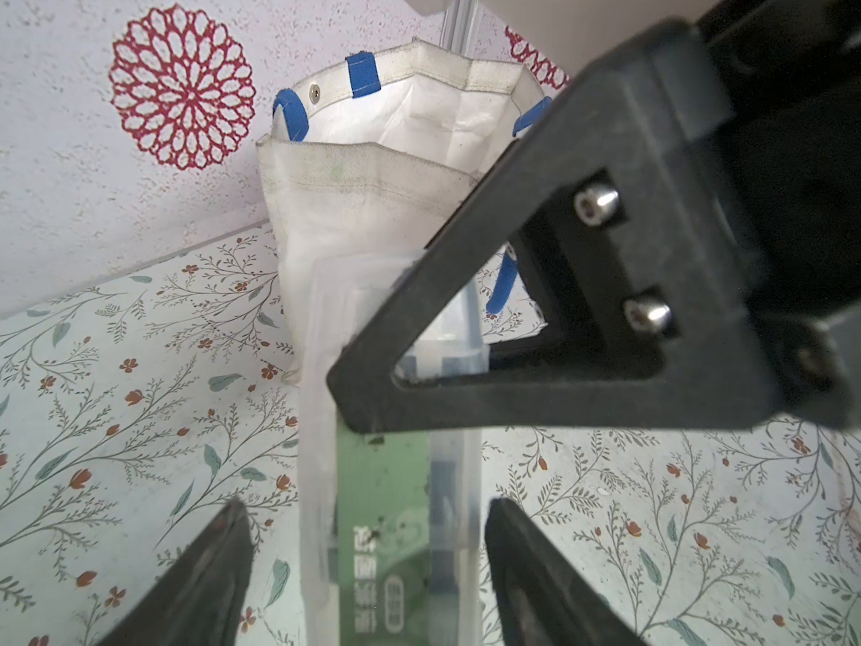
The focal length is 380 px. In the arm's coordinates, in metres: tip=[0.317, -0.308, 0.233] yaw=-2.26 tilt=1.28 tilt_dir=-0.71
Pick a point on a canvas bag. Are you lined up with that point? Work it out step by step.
Canvas bag: pixel (374, 193)
Spot straight below the gripper: below the image
Gap right in the image ≈ -0.004 m
Gap up in the image ≈ 0.179 m
Image right, in the arm's axes = (cos(yaw), sin(yaw)) = (cos(-2.26), sin(-2.26)) = (-0.636, -0.772)
Image up, in the arm's axes = (-sin(yaw), cos(yaw)) = (0.772, -0.636)
Move = gap right × image right + gap up × image up = -0.004 × (-0.636, -0.772) + 0.179 × (0.772, -0.636) = (0.141, -0.111) m
New position = tip + move = (0.317, -0.308) + (0.141, -0.111) = (0.458, -0.419) m
Length of the move = √(0.141² + (-0.111)²) = 0.179 m
Lined up (within 0.02 m)? 0.179 ≥ 0.02, so no
